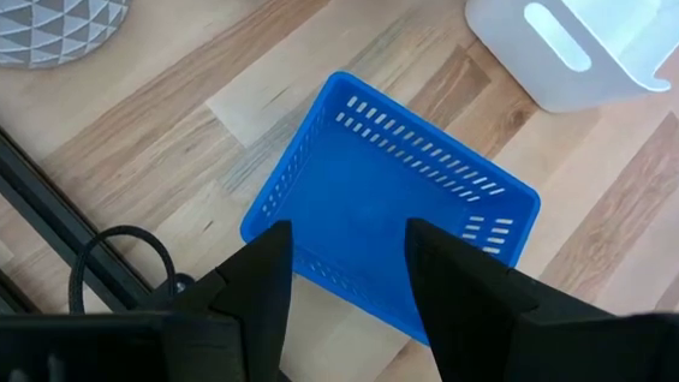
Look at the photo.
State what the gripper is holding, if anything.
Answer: The gripper isn't holding anything; its fingers are open.
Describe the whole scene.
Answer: An empty blue plastic basket with slotted sides sits on a wood-look surface, with black gripper fingers in front of it. A white container with a handle opening is at the upper right, and part of a grey and white patterned object shows at the upper left. A black bar and a loop of black cable are on the left.
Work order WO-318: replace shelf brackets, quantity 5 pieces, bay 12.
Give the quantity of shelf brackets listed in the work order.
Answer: The work order lists 5 pieces.
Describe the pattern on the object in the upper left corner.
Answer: It has a geometric pattern of grey triangles separated by pale lines.
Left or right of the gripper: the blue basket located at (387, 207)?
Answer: right
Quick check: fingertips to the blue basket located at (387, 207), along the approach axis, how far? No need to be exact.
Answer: 16 centimetres
